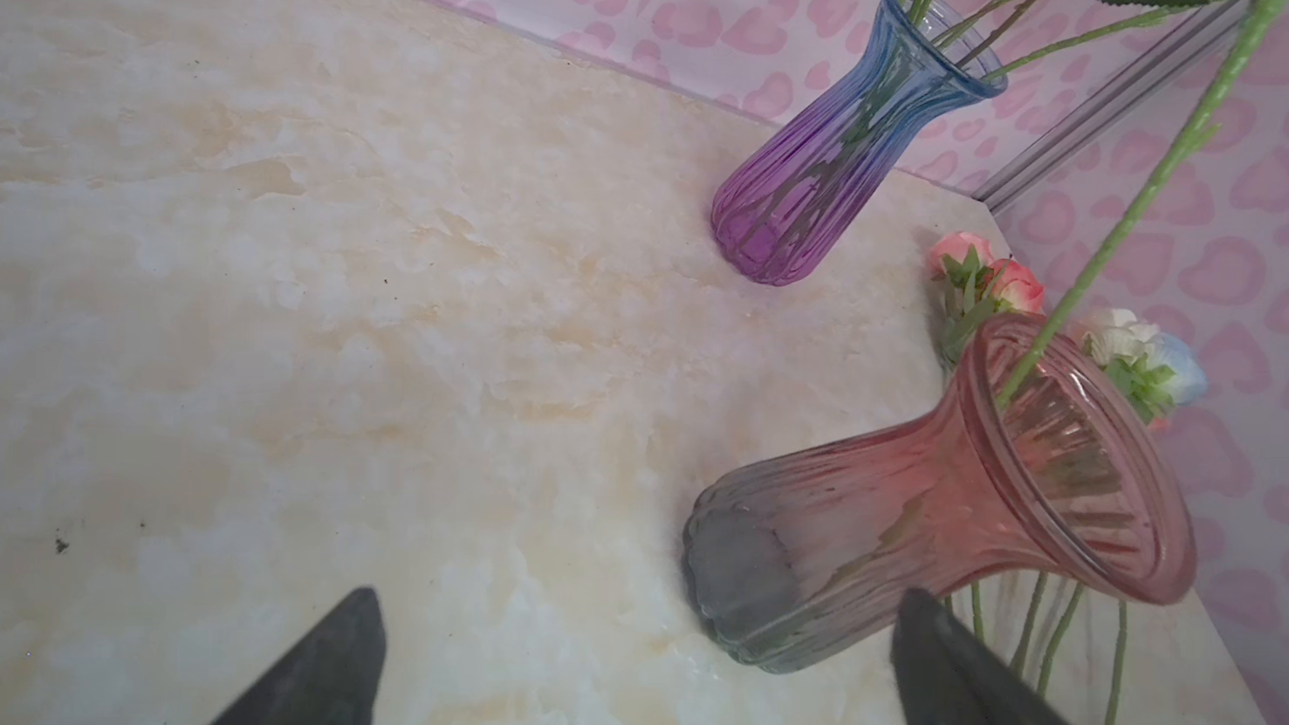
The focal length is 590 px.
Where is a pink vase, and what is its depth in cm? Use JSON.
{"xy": [966, 493], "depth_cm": 21.1}
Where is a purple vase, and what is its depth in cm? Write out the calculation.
Location: (798, 191)
Edges: (725, 257), (933, 49)
Apparent span = sqrt((933 - 725)**2 + (257 - 49)**2) = 294 px
Physical span ~ 21.1 cm
Distance = focal length * physical span / apparent span = 590 * 21.1 / 294 = 42.3 cm
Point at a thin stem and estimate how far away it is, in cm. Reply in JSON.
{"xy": [1112, 711], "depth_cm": 43.2}
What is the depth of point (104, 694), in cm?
22.0
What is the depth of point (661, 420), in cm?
39.7
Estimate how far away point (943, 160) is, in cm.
80.4
